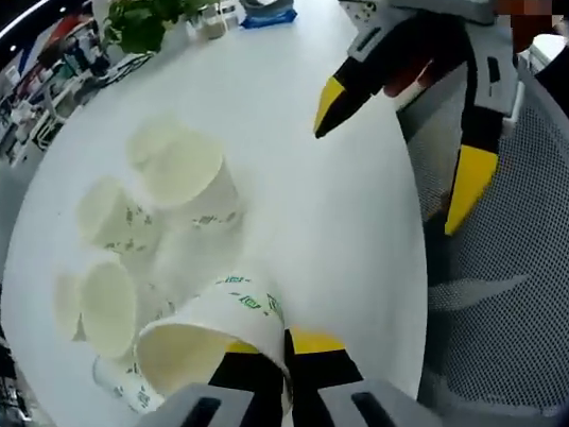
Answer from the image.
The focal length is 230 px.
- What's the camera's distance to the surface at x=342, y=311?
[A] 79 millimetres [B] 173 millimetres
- [B] 173 millimetres
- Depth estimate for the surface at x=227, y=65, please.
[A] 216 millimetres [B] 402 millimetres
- [B] 402 millimetres
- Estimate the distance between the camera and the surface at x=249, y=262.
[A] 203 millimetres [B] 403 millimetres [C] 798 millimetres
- [A] 203 millimetres
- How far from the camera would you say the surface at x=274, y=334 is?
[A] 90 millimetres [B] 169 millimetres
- [A] 90 millimetres
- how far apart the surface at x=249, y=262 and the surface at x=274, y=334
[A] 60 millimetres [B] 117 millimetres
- [B] 117 millimetres
